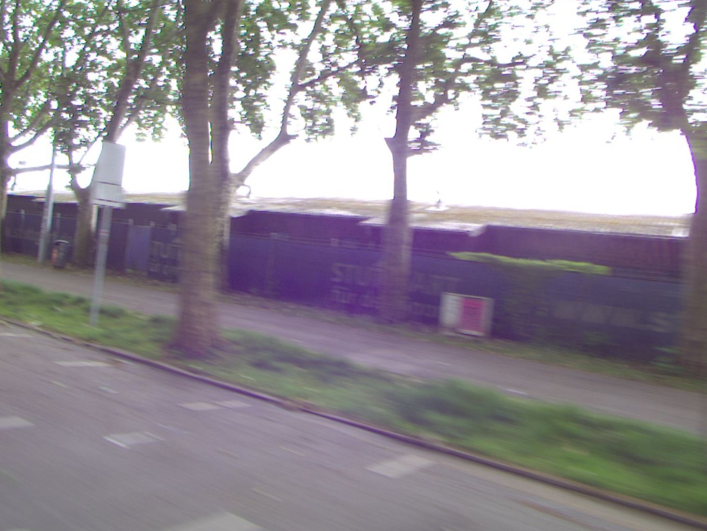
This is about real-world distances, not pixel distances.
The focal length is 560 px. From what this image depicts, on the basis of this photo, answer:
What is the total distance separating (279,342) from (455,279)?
708 centimetres

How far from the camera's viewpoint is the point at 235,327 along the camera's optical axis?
10640 mm

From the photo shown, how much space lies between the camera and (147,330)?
10934 mm

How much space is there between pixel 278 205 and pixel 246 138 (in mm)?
5630

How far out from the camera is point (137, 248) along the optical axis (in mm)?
22969

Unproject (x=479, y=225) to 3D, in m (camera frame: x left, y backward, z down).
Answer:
(-4.51, -19.98, -1.36)

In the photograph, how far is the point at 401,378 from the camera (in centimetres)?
885

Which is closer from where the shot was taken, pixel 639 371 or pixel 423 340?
pixel 639 371

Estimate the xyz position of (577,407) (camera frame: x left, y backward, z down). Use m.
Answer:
(-3.01, -7.50, 1.84)

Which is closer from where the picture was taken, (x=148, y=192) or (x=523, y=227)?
(x=523, y=227)

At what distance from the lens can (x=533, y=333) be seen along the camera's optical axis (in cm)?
1448

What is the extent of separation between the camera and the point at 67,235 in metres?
25.4

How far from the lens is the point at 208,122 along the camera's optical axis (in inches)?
356

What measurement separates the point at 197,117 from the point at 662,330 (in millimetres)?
11146

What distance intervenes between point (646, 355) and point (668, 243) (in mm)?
5799

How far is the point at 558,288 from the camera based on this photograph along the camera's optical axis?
46.7 feet

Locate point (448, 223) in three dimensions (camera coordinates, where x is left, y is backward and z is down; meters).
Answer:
(-3.47, -20.53, -1.46)

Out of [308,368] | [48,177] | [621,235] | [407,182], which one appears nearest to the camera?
[308,368]

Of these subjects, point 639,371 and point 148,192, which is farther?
point 148,192

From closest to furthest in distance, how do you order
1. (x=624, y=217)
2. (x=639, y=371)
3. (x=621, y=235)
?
(x=639, y=371)
(x=621, y=235)
(x=624, y=217)

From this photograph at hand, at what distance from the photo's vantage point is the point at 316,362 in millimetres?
9349

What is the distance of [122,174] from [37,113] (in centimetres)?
2888

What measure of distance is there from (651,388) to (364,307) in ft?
28.6
